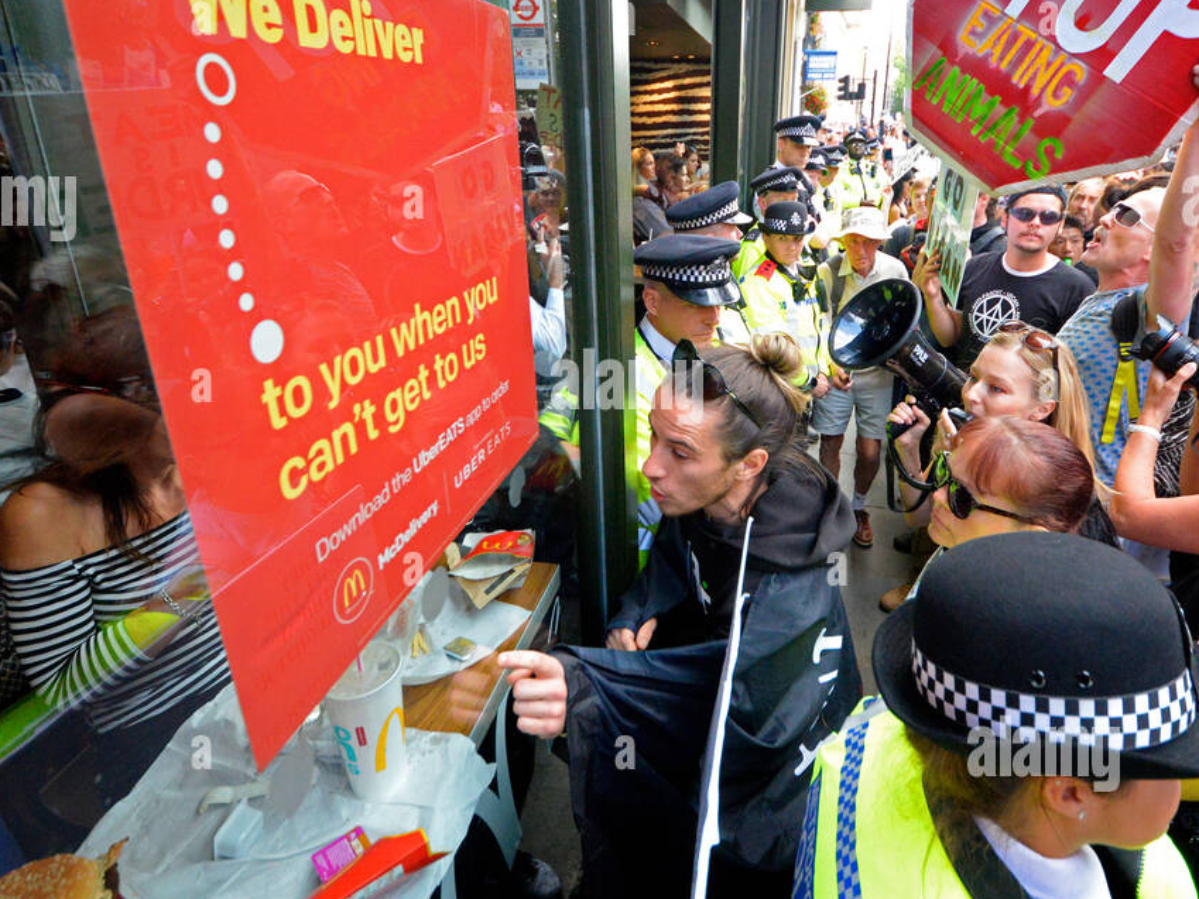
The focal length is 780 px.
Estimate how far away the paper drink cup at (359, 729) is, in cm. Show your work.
Endpoints: (372, 640), (377, 800)
Physical size ≈ 31.6 cm
Size in pixels = √((377 − 372)² + (800 − 640)²) = 160 px
Depth = focal length × physical size / size in pixels = 780 × 31.6 / 160 = 154.1 cm
